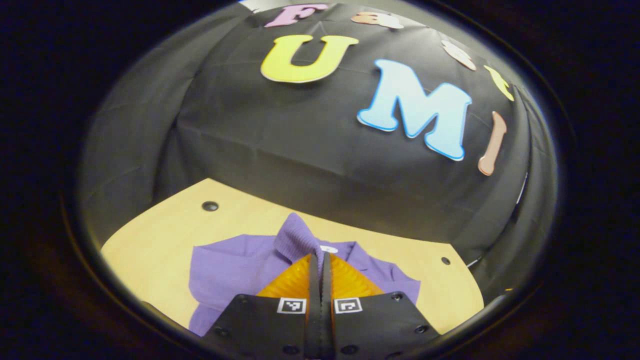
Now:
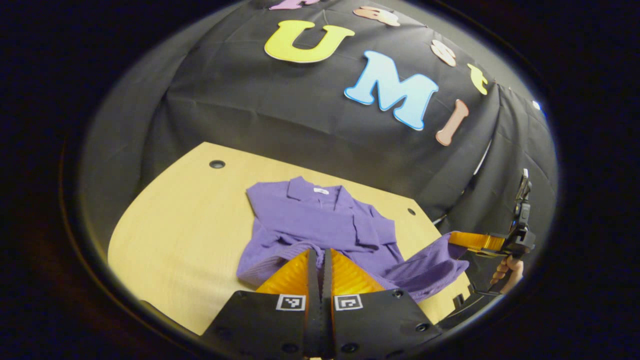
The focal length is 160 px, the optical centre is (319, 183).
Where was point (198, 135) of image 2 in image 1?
[204, 170]
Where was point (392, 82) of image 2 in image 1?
[417, 97]
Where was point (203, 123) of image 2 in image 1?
[207, 157]
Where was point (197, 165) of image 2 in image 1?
[188, 206]
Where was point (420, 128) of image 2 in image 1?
[459, 157]
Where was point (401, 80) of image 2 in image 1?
[427, 93]
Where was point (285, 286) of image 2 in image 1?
on the gripper
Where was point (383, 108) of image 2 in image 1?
[410, 134]
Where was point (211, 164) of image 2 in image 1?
[204, 205]
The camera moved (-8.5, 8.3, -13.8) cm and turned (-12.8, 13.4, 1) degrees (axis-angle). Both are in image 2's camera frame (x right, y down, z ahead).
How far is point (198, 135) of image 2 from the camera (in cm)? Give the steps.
Same point in image 1: (204, 170)
Lens distortion: too large to triangulate
Estimated depth ≈ 58.3 cm
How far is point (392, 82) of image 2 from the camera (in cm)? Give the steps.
Same point in image 1: (417, 97)
Lens distortion: too large to triangulate
Estimated depth ≈ 49.8 cm
